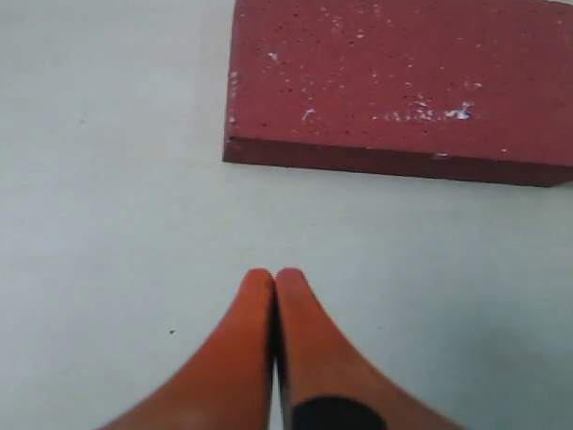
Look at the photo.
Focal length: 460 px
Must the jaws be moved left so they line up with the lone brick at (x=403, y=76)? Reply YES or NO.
NO
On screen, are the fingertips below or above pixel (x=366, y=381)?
above
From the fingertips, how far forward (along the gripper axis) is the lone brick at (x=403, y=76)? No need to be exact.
19cm
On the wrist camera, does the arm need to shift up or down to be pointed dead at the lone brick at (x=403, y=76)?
up
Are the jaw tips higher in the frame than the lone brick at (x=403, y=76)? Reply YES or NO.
NO
